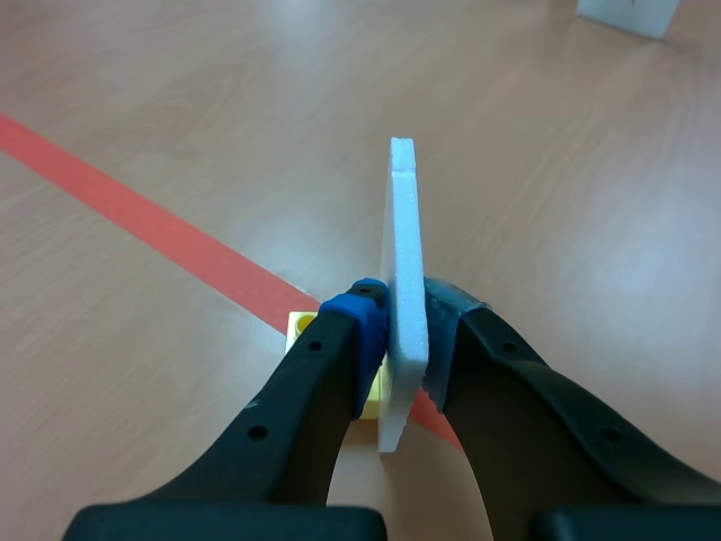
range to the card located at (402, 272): 9.3 cm
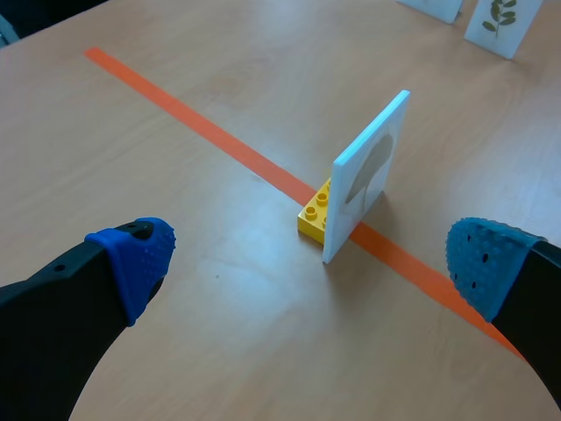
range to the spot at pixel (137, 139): 32.8 cm
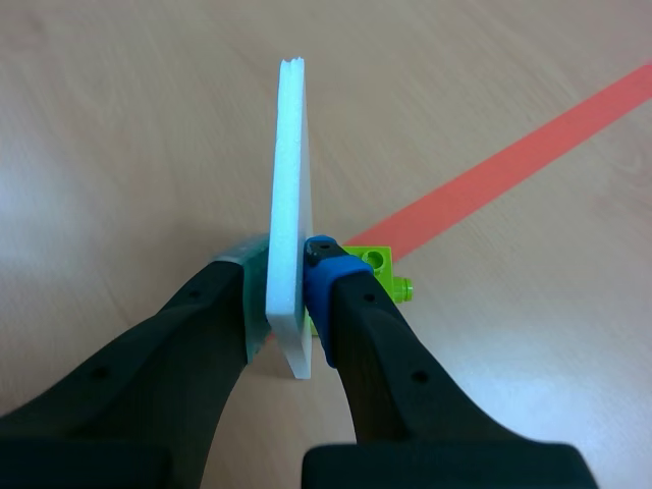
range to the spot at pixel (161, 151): 20.3 cm
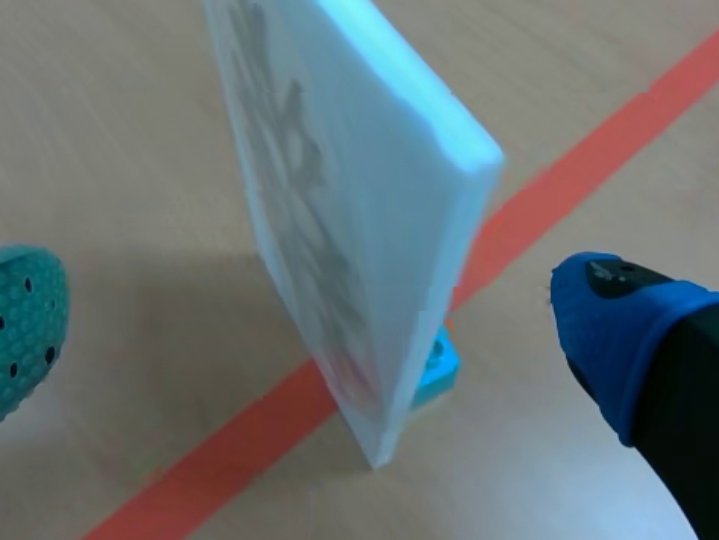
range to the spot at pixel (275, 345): 21.1 cm
